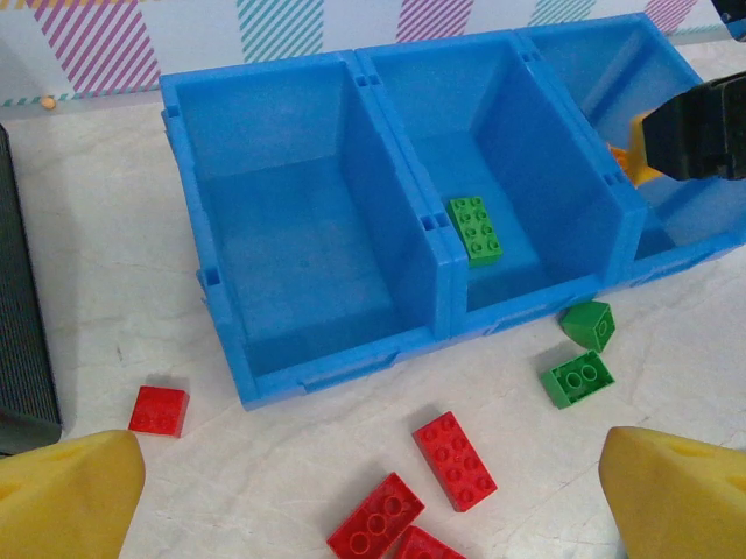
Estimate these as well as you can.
Prompt: To stop the red lego @ column 392, row 507 from being pushed sideways into the green brick @ column 586, row 323, which side of the red lego @ column 392, row 507 should a stopper go on, right or left, as the camera sees it?
Response: right

Prompt: Starting from the centre of the picture, which direction leads toward the green brick @ column 586, row 323, left or right?
Response: right

